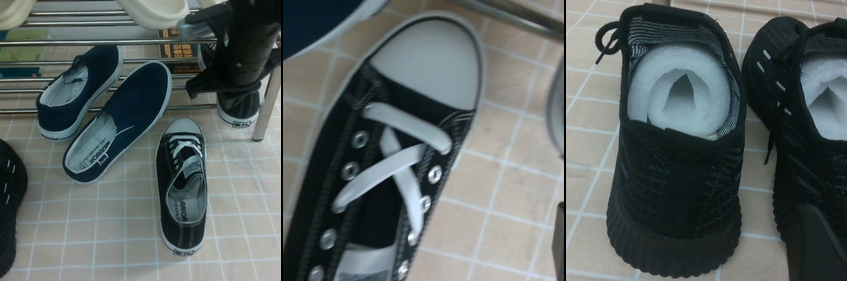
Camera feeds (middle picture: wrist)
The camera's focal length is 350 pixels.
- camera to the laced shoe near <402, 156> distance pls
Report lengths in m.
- 0.194 metres.
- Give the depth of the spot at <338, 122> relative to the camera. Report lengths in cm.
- 20.2 centimetres.
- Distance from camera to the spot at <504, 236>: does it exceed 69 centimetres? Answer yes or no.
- No.
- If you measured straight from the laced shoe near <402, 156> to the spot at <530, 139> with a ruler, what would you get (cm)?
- 12.8 centimetres.
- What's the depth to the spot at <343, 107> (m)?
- 0.205 metres.
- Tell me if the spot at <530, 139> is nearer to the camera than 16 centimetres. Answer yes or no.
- No.
